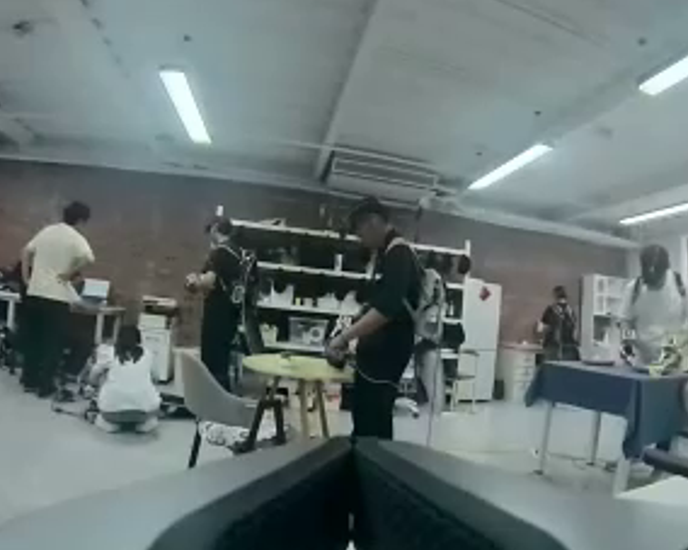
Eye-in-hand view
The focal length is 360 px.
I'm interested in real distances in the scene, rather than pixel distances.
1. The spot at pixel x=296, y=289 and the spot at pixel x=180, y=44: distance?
Straight-line distance, the spot at pixel x=296, y=289 to the spot at pixel x=180, y=44: 2.58 metres.
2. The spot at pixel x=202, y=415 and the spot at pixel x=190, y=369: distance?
Straight-line distance, the spot at pixel x=202, y=415 to the spot at pixel x=190, y=369: 0.20 metres.
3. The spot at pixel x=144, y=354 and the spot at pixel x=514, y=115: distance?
Straight-line distance, the spot at pixel x=144, y=354 to the spot at pixel x=514, y=115: 3.62 metres.
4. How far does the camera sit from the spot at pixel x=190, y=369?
The scene depth at the spot at pixel x=190, y=369 is 1.42 metres.
